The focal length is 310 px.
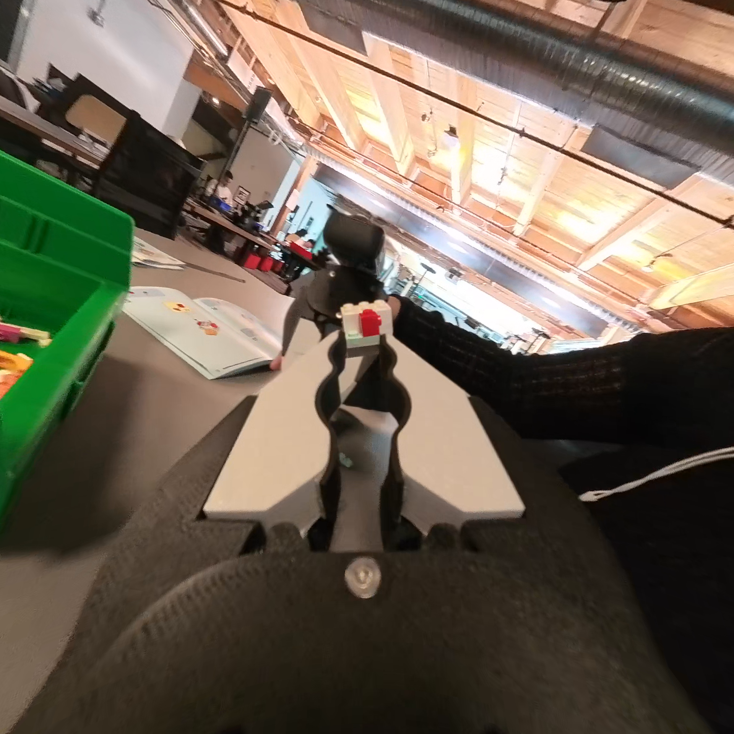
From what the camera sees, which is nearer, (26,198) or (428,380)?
(428,380)

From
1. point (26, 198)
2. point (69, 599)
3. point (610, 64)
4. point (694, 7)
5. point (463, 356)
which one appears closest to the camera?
point (69, 599)

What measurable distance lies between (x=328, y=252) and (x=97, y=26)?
4.664m

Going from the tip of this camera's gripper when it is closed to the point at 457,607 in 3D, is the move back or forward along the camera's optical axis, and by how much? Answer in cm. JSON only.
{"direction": "back", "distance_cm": 10.5}

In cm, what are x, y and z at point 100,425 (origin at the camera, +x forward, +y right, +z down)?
(18.4, -15.9, 3.5)

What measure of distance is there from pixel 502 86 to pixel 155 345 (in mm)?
3027

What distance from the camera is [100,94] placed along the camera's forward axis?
183.6 cm

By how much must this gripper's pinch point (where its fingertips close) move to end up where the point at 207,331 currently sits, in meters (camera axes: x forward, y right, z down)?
(0.202, -0.184, -0.026)

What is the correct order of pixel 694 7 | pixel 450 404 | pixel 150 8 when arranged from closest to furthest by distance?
pixel 450 404, pixel 694 7, pixel 150 8

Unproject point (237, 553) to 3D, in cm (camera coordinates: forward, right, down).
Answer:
(5.6, -2.4, 3.4)

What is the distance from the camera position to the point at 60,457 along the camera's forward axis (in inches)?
6.13

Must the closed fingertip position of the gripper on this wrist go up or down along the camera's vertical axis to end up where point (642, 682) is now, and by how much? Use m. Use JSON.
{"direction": "down", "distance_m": 0.059}

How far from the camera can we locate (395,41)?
2.411 metres

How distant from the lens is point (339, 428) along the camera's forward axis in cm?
35.7

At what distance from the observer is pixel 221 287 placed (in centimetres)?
61.0

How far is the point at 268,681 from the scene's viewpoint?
1.57 inches

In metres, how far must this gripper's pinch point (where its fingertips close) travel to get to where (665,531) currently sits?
0.230

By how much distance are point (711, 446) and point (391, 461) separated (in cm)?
31.1

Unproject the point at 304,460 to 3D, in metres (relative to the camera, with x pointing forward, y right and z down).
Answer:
(0.074, -0.015, 0.022)

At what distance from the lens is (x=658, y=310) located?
4.993 metres

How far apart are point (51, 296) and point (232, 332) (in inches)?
7.00

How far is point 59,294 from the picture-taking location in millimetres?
222

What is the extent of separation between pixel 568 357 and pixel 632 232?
461.3 centimetres

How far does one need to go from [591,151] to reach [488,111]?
216.4 cm

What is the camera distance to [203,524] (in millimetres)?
61

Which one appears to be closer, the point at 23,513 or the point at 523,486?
the point at 523,486

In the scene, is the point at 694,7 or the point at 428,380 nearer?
the point at 428,380
